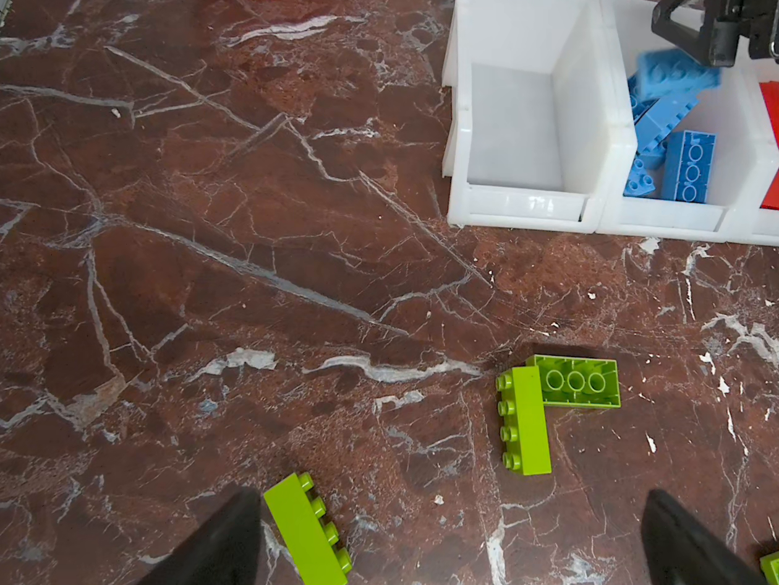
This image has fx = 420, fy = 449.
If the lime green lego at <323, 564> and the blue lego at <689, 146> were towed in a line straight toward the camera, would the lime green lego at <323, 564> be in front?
yes
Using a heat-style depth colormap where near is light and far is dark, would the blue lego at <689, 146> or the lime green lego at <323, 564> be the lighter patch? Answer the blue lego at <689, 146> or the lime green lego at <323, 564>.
the lime green lego
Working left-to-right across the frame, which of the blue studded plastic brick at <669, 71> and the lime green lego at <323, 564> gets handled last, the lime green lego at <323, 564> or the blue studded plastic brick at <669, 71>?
the blue studded plastic brick
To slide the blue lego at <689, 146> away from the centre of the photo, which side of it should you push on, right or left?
left
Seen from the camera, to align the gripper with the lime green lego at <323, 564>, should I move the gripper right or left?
left
